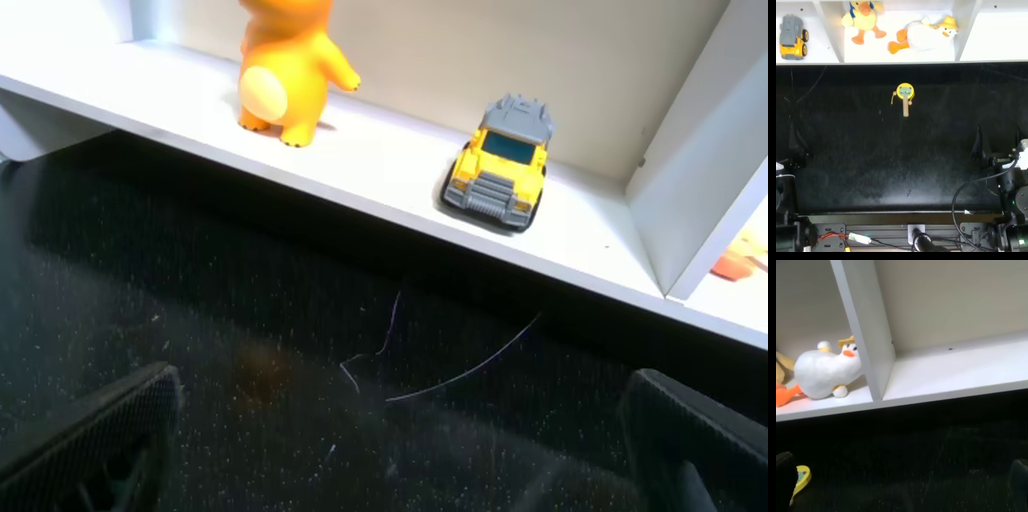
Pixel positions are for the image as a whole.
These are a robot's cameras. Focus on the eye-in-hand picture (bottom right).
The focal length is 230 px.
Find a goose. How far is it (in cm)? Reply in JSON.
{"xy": [826, 372], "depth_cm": 33.5}
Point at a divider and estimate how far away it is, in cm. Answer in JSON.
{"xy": [861, 324], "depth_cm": 27.8}
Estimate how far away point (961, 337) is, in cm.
46.9
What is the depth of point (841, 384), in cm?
34.9
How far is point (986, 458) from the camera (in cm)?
30.4
